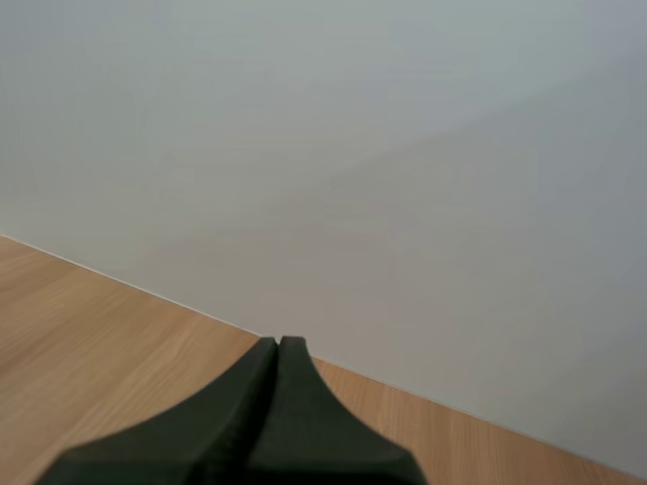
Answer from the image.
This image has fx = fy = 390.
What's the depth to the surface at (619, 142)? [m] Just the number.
0.326
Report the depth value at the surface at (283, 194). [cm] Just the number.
43.1
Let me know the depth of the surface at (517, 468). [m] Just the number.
0.417
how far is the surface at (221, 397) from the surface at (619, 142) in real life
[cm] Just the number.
38.4
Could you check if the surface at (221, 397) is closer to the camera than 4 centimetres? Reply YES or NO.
NO
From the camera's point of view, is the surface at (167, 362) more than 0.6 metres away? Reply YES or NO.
NO
